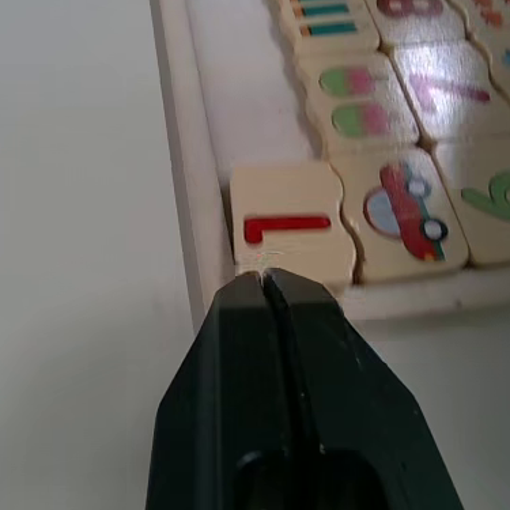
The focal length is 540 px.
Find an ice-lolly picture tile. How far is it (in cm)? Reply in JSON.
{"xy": [287, 226], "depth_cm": 13.2}
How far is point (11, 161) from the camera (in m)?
0.145
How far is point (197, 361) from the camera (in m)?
0.072
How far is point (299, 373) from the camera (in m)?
0.069
